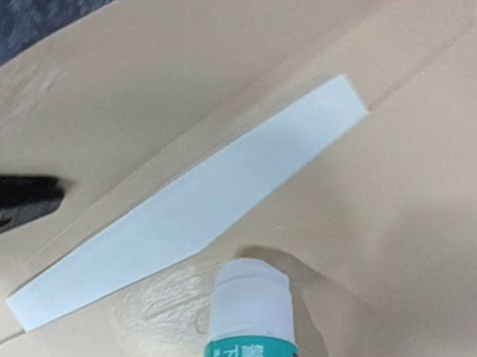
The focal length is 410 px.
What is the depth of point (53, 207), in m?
0.10
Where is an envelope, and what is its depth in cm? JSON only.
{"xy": [439, 234], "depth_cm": 10.5}
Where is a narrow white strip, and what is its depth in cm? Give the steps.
Position in the image: (196, 208)
Endpoints: (171, 182), (212, 241)
Size in the image = √((212 - 171)² + (241 - 182)²) = 72 px
True size ≈ 1.9 cm
Distance = focal length × true size / size in the image = 410 × 1.9 / 72 = 10.8 cm
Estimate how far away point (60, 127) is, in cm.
8.0
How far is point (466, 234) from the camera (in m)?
0.10
